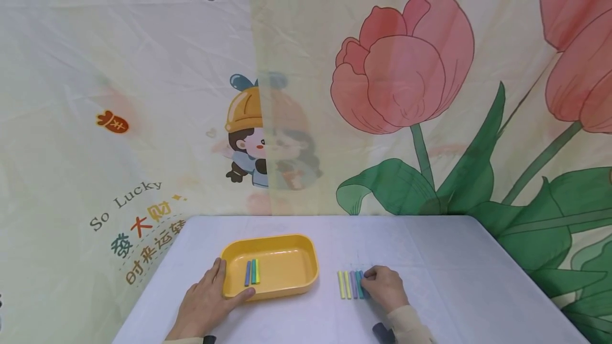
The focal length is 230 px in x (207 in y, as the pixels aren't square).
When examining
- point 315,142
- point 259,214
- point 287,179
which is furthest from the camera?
point 259,214

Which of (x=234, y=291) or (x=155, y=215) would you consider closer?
(x=234, y=291)

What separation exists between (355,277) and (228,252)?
1.132 feet

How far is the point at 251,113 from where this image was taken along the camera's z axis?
0.55 metres

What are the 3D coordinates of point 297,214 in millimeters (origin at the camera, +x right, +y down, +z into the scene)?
(-34, 167, 792)

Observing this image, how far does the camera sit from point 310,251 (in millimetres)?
621

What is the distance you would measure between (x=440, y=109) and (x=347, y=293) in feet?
1.76

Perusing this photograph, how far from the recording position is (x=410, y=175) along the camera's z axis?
670 millimetres

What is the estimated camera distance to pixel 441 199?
2.411 ft

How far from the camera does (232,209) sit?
77.7cm

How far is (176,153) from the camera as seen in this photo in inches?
23.96

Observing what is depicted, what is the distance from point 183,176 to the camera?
66.2cm

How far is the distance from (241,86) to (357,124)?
286 mm

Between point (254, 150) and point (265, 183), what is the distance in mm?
128

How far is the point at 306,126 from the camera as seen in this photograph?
0.55 m

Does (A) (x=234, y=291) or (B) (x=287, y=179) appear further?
(B) (x=287, y=179)

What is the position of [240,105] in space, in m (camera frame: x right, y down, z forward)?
(-0.162, -0.177, 0.541)

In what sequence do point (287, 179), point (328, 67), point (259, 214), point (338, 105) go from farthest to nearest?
point (259, 214) → point (287, 179) → point (338, 105) → point (328, 67)

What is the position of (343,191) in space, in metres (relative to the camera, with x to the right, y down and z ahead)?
(0.113, 0.069, 0.710)

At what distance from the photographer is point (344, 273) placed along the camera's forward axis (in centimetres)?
60.3

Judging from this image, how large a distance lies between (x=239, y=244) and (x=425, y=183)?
22.67 inches

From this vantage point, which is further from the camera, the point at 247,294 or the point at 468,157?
the point at 468,157

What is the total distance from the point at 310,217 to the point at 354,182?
22.2cm
